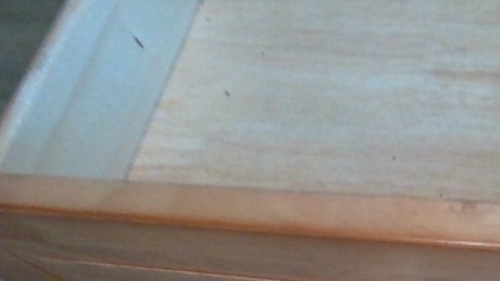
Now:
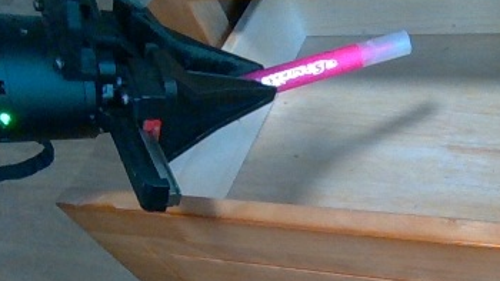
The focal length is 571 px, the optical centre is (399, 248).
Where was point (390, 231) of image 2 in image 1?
[365, 227]
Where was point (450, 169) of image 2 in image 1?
[438, 102]
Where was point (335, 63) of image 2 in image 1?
moved
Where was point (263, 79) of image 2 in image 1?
moved
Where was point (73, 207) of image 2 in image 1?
out of view
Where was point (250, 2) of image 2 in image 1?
out of view
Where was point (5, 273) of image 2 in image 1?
out of view
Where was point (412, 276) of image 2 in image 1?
out of view
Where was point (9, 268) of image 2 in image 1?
out of view
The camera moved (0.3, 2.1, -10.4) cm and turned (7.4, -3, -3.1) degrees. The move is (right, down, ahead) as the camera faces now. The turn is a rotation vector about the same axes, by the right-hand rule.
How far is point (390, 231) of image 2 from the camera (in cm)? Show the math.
In image 1: (365, 227)
Lens distortion: small
Without the rotation = (365, 227) rotated by (-7.4, 3, 3.1) degrees = (394, 300)
Disparity in y = 300 - 231 = 69 px
Pixels from centre = 300 - 248 = 52 px
Depth = (focal length · move down - pixels from centre · move ahead) / disparity = (571 · 2.1 - 52 · (-10.4)) / 69 = (1199.1 - (-540.8)) / 69 = 1739.9 / 69 = 25.2 cm
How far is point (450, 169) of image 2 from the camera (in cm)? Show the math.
In image 1: (438, 102)
Lens distortion: small
Without the rotation = (438, 102) rotated by (-7.4, 3, 3.1) degrees = (473, 181)
Disparity in x = 473 - 450 = 23 px
Pixels from centre = 473 - 399 = 74 px
Depth = (focal length · move right - pixels from centre · move ahead) / disparity = (571 · 0.3 - 74 · (-10.4)) / 23 = (171.3 - (-769.6)) / 23 = 940.9 / 23 = 40.9 cm
